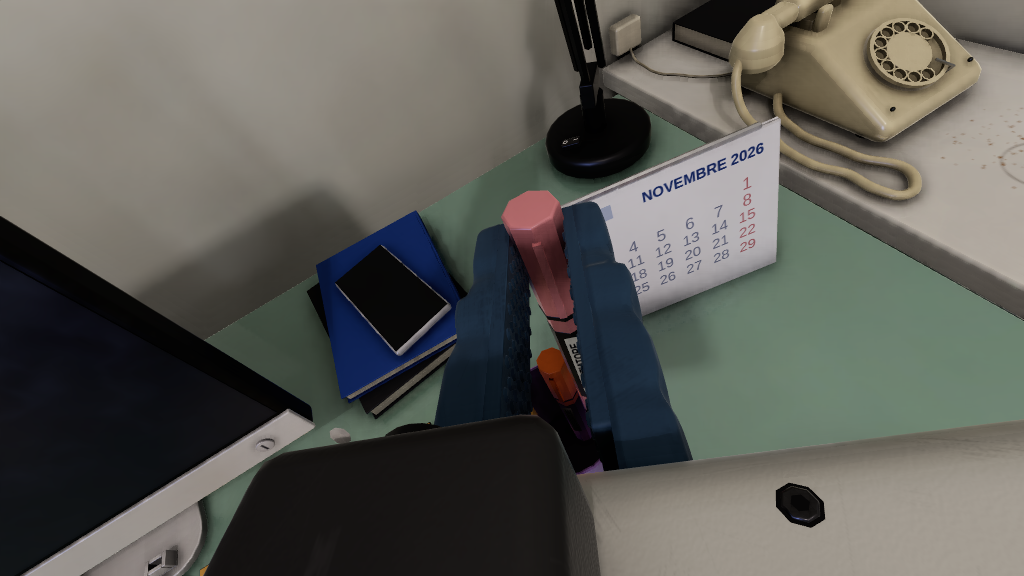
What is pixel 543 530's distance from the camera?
0.096ft

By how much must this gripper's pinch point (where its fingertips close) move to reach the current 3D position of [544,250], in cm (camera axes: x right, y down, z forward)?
(0.6, 0.2, -1.7)

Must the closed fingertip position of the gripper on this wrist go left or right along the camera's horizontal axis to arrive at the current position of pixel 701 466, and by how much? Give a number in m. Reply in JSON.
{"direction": "right", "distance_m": 0.020}

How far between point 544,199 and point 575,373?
0.089 metres

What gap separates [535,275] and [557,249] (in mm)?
12

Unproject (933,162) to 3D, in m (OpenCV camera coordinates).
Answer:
(0.444, -0.132, 0.435)

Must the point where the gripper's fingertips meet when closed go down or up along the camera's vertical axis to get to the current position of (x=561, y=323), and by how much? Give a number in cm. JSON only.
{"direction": "down", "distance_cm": 2.6}

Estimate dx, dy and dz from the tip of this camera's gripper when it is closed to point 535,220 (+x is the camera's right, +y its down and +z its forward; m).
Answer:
(0.003, -0.005, -0.023)

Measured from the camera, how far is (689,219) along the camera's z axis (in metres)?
0.343

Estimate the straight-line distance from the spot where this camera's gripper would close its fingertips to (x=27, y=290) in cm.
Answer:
25.7

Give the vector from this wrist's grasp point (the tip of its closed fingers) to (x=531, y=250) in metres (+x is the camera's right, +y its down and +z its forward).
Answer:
(0.002, 0.002, -0.017)

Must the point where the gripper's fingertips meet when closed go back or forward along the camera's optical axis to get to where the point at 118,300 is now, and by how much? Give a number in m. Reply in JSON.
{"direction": "forward", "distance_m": 0.101}

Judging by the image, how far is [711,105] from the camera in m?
0.582

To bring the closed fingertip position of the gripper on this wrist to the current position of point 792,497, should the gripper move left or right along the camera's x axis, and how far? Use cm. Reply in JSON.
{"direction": "right", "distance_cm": 2.6}

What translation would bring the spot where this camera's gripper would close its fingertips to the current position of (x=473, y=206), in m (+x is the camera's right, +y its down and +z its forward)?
(-0.055, -0.096, 0.418)

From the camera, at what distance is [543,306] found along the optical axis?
0.142 m

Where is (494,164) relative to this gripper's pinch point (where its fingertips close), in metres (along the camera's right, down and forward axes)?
(-0.035, -0.208, 0.603)

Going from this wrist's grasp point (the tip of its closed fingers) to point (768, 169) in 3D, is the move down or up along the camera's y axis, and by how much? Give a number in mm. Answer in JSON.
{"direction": "up", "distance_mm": 82}

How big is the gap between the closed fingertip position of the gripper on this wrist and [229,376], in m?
0.265
